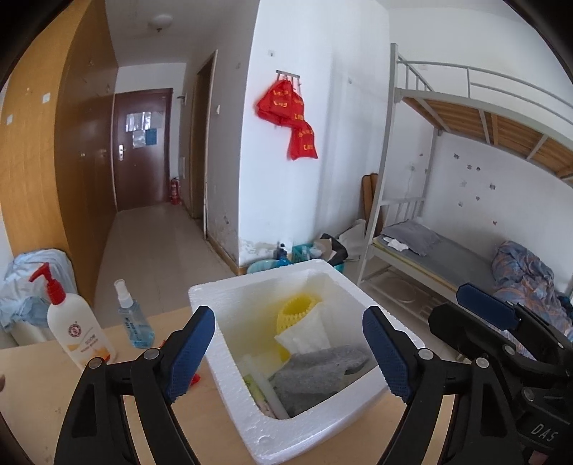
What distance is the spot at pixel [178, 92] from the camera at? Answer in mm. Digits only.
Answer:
2608
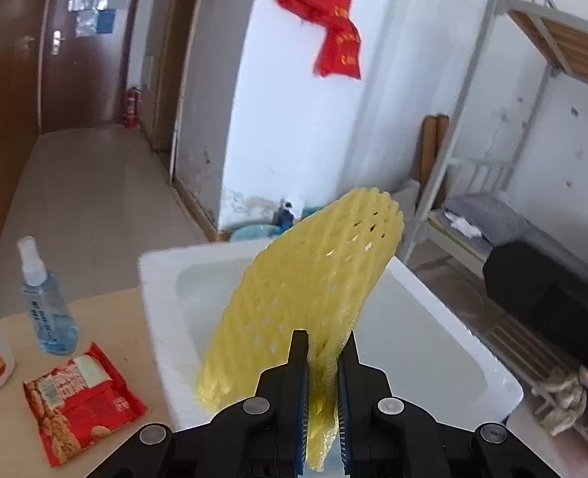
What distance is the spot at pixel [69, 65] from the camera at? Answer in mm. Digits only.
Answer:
2592
